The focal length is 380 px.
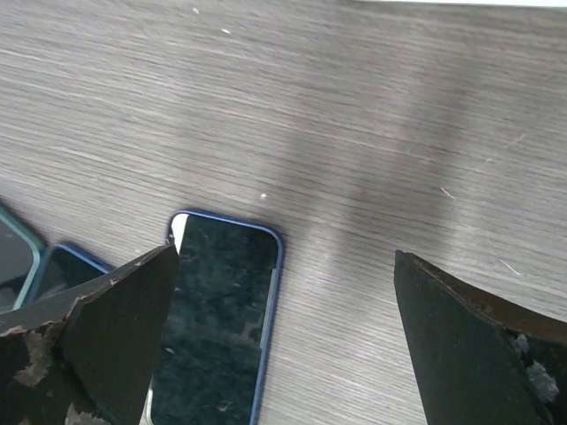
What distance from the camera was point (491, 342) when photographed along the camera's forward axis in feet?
0.252

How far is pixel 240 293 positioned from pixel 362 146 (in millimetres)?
106

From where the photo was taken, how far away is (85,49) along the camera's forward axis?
234 mm

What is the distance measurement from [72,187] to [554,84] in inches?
10.82

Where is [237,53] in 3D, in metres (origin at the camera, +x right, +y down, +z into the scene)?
(-0.025, -0.086, 0.208)

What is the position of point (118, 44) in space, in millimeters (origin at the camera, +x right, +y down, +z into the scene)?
(-97, -99, 227)

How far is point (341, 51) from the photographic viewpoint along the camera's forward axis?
0.633 ft

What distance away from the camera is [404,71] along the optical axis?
0.186 metres

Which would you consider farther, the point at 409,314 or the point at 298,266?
the point at 298,266

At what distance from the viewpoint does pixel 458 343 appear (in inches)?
3.61

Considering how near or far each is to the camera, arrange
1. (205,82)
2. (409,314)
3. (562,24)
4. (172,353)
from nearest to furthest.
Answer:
(409,314) < (562,24) < (205,82) < (172,353)

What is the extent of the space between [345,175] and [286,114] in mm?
45

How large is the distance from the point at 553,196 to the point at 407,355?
0.107 metres

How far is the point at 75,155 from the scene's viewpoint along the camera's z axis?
24.6 cm

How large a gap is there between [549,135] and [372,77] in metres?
0.086

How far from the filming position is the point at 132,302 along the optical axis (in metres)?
0.111

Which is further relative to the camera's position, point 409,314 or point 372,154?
point 372,154

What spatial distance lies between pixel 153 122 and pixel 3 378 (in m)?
0.186

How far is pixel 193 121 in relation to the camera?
0.724 feet

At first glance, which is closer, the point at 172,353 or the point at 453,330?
the point at 453,330

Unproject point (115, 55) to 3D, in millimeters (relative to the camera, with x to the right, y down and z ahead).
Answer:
(-99, -93, 229)

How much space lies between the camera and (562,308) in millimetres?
181

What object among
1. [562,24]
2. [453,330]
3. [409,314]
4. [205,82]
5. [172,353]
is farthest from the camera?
[172,353]
